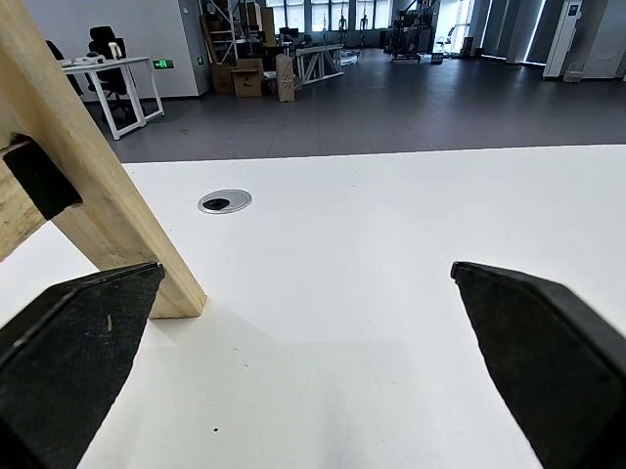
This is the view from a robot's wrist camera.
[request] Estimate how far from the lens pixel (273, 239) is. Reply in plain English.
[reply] About 0.271 meters.
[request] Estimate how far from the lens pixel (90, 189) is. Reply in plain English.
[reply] About 0.130 meters.
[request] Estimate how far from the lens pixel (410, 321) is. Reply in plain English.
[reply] About 0.192 meters.
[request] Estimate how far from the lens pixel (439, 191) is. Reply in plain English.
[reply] About 0.336 meters.
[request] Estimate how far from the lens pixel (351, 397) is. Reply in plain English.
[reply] About 0.155 meters.
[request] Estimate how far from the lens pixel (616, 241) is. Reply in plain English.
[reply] About 0.247 meters.
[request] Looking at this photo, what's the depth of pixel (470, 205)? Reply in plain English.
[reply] 0.306 meters.
